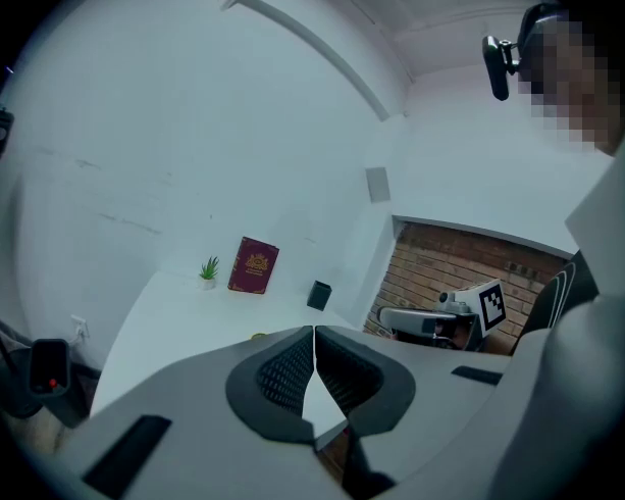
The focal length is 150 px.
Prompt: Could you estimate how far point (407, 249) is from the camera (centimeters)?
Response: Looking through the camera, point (407, 249) is about 91.6 cm away.

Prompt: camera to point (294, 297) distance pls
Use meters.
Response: Relative to the camera, point (294, 297) sits at a depth of 0.759 m.

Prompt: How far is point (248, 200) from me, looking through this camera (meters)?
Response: From the viewpoint of this photo, point (248, 200) is 0.559 m away.

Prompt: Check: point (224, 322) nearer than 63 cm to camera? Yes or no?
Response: Yes.

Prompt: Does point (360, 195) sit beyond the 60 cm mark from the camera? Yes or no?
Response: Yes.

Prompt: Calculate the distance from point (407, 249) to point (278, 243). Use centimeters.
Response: The real-world distance between point (407, 249) and point (278, 243) is approximately 80.6 cm.

